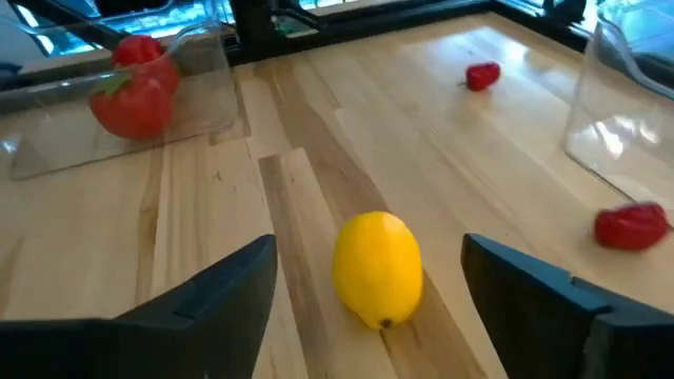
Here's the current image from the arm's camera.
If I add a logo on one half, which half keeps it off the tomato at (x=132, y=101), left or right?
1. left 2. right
2.
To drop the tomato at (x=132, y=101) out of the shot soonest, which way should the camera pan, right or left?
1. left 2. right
2.
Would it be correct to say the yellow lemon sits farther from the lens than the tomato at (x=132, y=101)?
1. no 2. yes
1.
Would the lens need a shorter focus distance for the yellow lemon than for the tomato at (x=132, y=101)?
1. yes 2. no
1.
